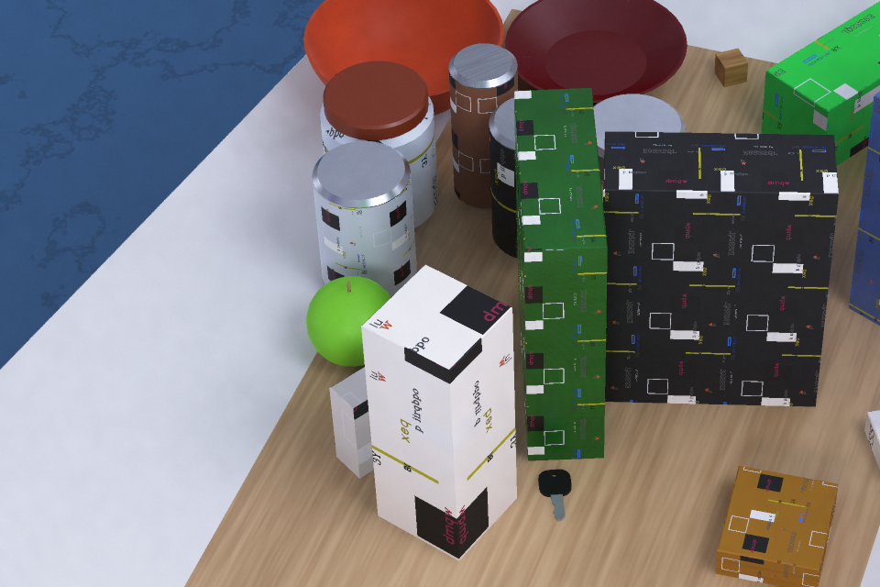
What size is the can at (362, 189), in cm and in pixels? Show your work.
Physical size ~ 10.4 cm
Endpoints: (359, 141), (368, 278)
Size in the image = sqrt((368 - 359)**2 + (278 - 141)**2) = 137 px
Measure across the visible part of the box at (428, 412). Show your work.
Physical size ~ 9.9 cm
Endpoints: (370, 414), (514, 411)
Size in the image = sqrt((514 - 370)**2 + (414 - 411)**2) = 144 px
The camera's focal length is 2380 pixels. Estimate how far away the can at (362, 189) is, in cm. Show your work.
Distance = focal length * physical size / size in the image = 2380 * 10.4 / 137 = 180.7 cm
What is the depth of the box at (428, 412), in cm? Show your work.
Distance = focal length * physical size / size in the image = 2380 * 9.9 / 144 = 163.6 cm
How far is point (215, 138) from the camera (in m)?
3.163
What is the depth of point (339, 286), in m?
1.763
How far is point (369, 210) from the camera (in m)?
1.762
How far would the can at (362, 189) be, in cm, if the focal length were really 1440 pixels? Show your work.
Distance = focal length * physical size / size in the image = 1440 * 10.4 / 137 = 109.3 cm
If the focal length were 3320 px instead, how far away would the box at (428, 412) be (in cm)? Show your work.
Distance = focal length * physical size / size in the image = 3320 * 9.9 / 144 = 228.2 cm
